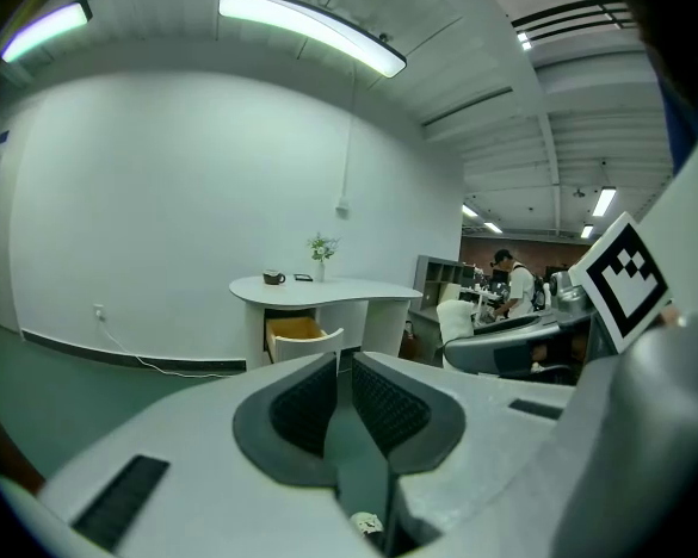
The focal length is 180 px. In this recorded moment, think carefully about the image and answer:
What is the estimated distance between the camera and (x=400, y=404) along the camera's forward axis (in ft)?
0.23

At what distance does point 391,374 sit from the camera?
7.8cm

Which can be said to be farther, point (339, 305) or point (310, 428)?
point (339, 305)

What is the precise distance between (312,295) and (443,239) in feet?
6.54

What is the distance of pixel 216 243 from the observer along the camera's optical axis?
956mm

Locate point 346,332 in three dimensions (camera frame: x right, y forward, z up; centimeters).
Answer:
(-1.9, 157.5, -47.4)

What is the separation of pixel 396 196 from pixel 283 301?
1479 millimetres

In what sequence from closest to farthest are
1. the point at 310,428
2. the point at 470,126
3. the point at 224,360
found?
the point at 310,428
the point at 224,360
the point at 470,126

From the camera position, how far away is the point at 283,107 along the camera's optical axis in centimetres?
93.8

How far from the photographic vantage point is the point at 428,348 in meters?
1.72

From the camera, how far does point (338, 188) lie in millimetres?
1300

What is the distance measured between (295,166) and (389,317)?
4.077 ft

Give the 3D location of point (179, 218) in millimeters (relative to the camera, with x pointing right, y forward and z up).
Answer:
(-1031, 803, 355)

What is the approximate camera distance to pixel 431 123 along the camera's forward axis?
1.60 metres

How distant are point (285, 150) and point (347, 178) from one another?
1.722 feet

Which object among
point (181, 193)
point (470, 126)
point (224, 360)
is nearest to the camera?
point (181, 193)

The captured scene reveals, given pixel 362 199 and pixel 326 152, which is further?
pixel 362 199

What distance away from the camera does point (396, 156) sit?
60.33 inches

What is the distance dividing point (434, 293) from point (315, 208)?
1788mm

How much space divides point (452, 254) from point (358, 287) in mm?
1878

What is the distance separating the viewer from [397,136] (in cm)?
149.7

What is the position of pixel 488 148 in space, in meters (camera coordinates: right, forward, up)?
(1.965, 1.779, 1.768)
